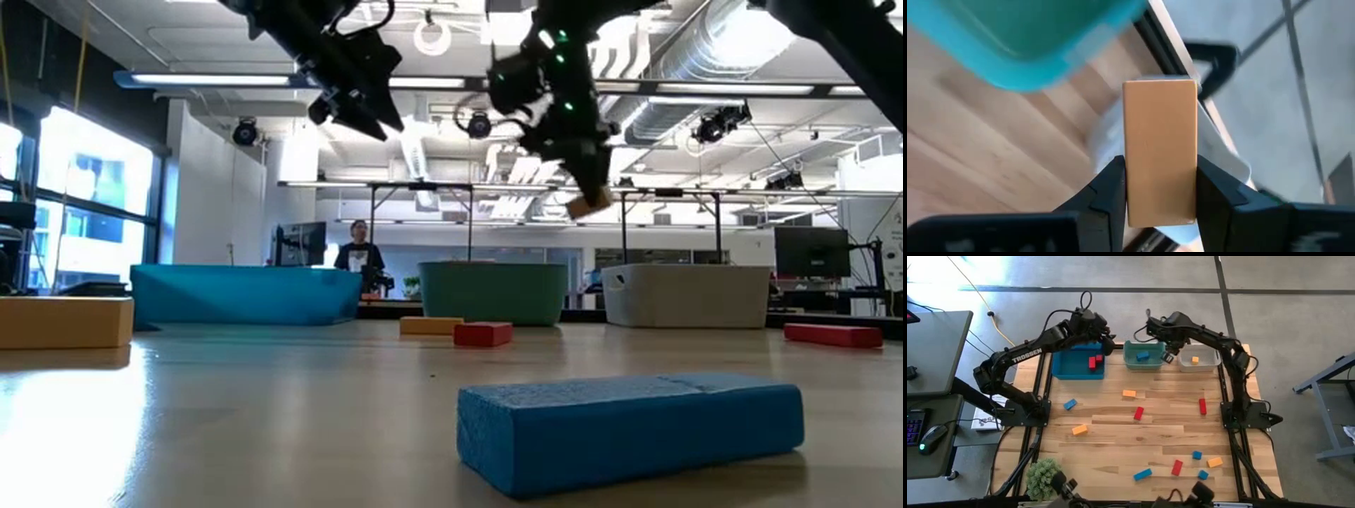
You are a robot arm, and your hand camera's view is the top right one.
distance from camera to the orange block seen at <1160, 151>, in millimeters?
Close to 87 mm.
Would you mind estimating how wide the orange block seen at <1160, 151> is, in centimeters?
Around 2.8 cm, I'd say.
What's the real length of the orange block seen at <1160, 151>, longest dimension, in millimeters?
around 57 mm
